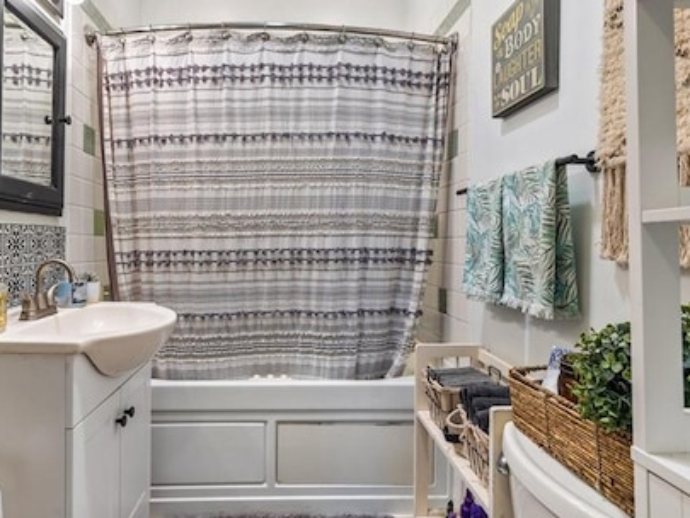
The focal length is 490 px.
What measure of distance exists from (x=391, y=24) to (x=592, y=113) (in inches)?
78.2

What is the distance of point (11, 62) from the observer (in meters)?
1.49

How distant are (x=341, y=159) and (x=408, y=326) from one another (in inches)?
33.0

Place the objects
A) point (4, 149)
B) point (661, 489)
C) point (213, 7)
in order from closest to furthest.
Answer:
point (661, 489) < point (4, 149) < point (213, 7)

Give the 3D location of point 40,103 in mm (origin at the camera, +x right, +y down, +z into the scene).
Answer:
(-1129, -577, 1681)

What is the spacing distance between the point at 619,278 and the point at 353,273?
123 cm

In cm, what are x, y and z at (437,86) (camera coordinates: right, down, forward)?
(42, -82, 235)

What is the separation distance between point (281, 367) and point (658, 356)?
1.84 m

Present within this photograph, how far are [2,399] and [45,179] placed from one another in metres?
0.91

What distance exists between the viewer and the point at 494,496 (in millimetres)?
1209

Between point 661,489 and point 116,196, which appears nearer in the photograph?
point 661,489

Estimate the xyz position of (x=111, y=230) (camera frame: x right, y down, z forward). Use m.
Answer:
(-1.09, -0.13, 2.18)

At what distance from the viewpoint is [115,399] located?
1448 millimetres

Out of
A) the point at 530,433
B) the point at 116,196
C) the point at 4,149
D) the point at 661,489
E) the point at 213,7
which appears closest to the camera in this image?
the point at 661,489

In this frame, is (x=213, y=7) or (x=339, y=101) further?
(x=213, y=7)

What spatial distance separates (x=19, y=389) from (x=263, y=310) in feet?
3.98

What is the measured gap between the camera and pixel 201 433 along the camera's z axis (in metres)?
2.10

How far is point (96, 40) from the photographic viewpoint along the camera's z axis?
212 cm

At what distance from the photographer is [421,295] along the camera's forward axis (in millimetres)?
2371

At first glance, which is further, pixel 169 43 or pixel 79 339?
pixel 169 43

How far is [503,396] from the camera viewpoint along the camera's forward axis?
145cm

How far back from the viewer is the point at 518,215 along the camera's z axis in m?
1.50

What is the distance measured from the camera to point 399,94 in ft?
7.60
